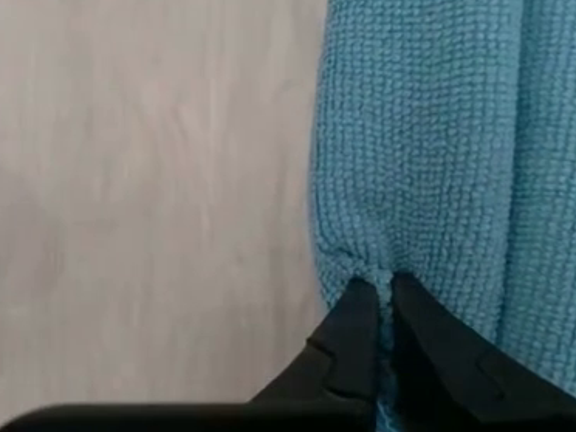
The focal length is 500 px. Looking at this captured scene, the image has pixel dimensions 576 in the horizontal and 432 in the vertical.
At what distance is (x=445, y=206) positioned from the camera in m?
0.107

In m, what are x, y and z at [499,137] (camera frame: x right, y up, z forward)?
(0.045, 0.017, 0.103)

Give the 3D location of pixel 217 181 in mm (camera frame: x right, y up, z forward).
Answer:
(-16, 8, 120)

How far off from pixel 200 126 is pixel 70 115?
0.034 m

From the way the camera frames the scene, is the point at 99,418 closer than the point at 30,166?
Yes

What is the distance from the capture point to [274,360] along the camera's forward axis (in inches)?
4.64

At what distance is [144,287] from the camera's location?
0.125 m

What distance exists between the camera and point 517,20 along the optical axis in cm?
10.3

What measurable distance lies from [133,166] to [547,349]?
0.105 meters

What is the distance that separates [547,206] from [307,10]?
0.071 meters

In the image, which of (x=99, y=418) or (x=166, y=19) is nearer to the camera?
(x=99, y=418)

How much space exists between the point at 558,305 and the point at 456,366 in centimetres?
5.5

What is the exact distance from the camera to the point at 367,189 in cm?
11.3

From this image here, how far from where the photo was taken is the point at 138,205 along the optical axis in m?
0.125

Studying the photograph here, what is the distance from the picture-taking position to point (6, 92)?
134mm

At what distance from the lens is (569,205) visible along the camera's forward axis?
106 mm

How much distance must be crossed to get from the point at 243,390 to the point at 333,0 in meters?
0.093

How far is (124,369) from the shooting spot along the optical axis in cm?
12.6

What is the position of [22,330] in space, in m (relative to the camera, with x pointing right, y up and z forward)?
(-0.066, -0.029, 0.133)

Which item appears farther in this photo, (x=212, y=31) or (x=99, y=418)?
(x=212, y=31)

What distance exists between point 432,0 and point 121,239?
0.092 metres
